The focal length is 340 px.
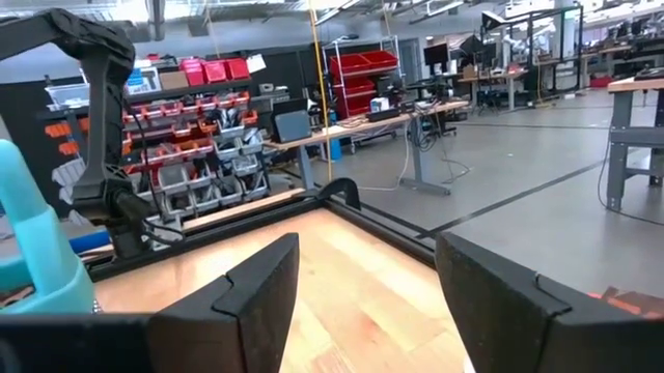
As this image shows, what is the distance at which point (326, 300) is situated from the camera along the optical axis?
15.76 inches

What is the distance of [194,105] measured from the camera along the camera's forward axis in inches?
80.23

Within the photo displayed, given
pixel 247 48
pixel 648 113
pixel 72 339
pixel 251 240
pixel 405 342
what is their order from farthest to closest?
pixel 247 48, pixel 648 113, pixel 251 240, pixel 405 342, pixel 72 339

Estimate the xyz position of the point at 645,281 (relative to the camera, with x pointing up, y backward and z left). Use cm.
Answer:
(-42.6, -151.3, -142.2)

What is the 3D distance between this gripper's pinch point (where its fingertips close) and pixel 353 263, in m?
0.373

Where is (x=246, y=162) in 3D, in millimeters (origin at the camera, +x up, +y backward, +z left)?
(169, -2185, 568)

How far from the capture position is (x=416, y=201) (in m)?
2.914

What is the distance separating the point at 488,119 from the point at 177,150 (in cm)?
513.4

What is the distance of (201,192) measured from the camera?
2.128m

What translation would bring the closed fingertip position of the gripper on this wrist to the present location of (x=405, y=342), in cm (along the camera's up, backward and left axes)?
(-12.8, -20.6, -5.7)

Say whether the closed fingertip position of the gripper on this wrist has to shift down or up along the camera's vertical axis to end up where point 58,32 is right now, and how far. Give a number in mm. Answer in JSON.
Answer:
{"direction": "up", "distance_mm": 250}

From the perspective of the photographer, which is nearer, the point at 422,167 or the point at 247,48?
the point at 422,167

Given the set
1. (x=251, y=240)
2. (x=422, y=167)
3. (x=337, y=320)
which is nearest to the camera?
(x=337, y=320)

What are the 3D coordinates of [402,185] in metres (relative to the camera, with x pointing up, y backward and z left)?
(0.020, -3.360, -0.685)

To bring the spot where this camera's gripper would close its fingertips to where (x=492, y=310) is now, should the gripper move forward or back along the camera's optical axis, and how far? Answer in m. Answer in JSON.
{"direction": "back", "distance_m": 0.035}

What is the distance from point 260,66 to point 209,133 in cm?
272.1

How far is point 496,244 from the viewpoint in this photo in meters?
2.038

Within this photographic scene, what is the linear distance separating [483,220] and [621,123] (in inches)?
39.53

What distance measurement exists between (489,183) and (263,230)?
284.3 centimetres

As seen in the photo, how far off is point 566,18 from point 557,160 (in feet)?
11.029

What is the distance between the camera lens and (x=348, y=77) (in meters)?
4.954

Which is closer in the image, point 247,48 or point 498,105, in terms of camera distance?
point 247,48

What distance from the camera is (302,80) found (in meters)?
4.902

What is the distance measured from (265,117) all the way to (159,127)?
0.662 metres

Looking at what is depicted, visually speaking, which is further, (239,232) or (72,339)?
(239,232)

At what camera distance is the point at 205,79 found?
205.4cm

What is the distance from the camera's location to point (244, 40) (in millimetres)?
4828
